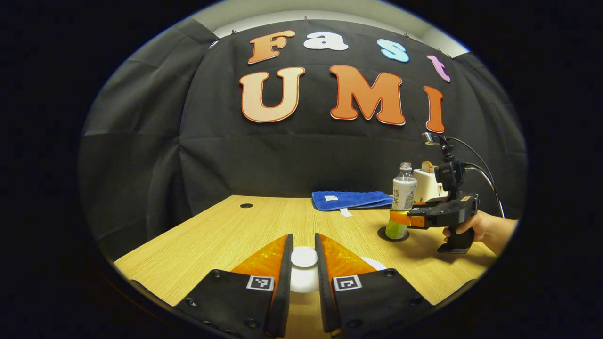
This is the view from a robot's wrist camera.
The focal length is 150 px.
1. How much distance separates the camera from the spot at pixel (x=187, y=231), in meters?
0.334 meters
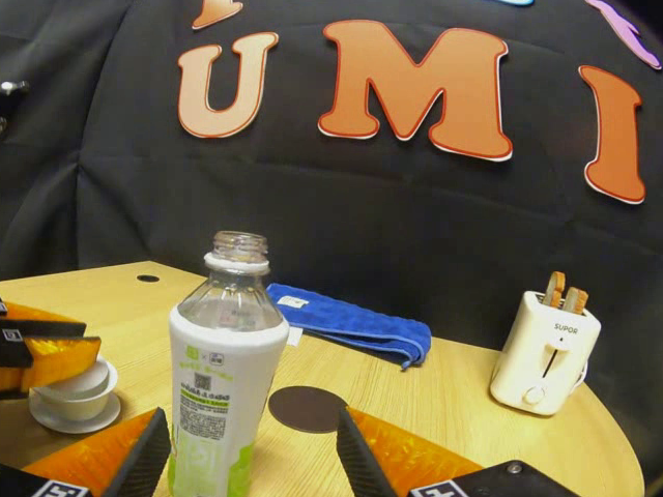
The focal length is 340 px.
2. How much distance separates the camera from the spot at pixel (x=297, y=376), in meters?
0.373 meters
